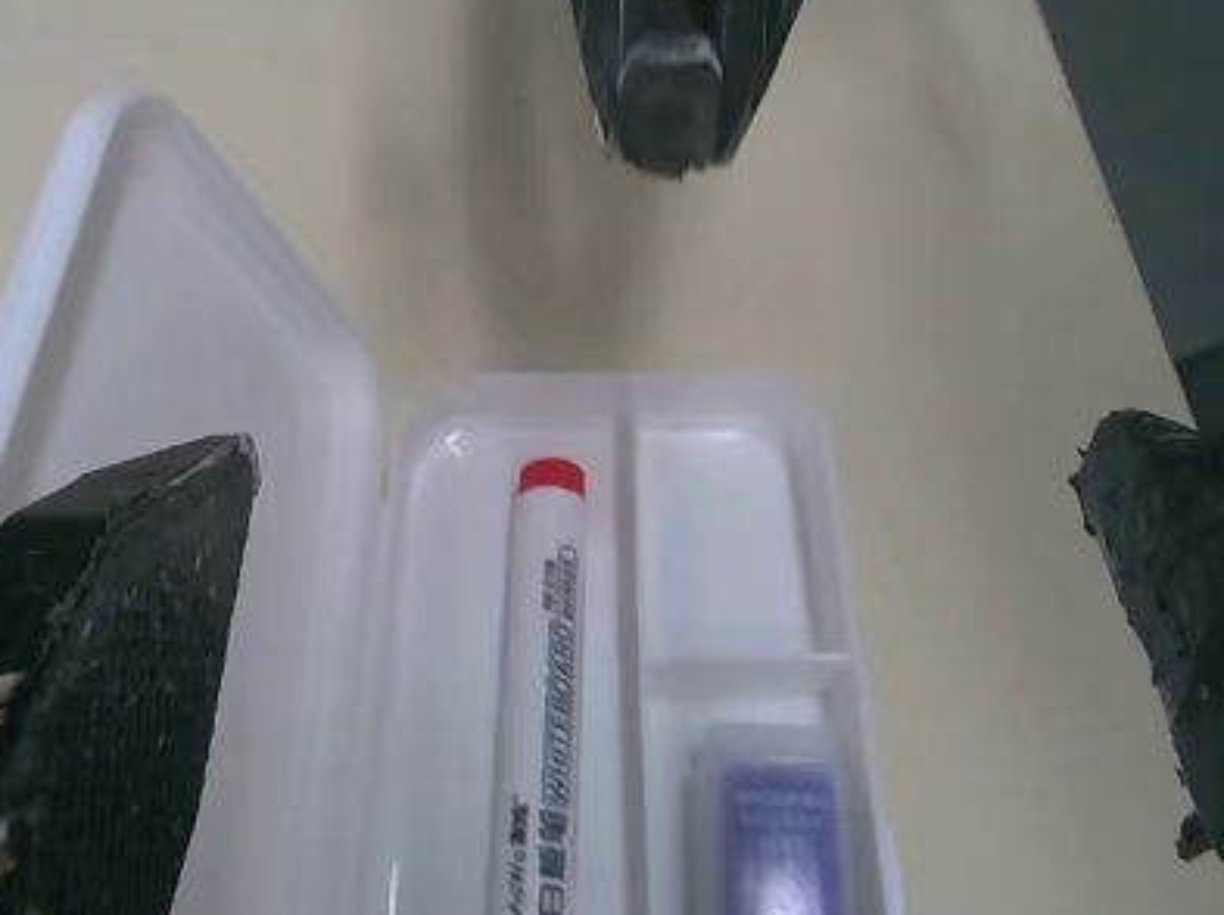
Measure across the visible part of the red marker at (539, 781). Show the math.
Real span ≈ 1.3 cm
Opposite edges: (495, 780), (576, 782)
Span in pixels = √((576 - 495)² + (782 - 780)²) = 81 px
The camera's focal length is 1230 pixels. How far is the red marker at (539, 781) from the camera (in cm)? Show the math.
Depth = focal length × real span / span in pixels = 1230 × 1.3 / 81 = 19.7 cm
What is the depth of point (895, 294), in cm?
26.2
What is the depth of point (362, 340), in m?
0.241
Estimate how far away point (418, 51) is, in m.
0.297
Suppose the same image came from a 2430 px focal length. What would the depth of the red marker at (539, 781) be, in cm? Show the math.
Depth = focal length × real span / span in pixels = 2430 × 1.3 / 81 = 39.0 cm
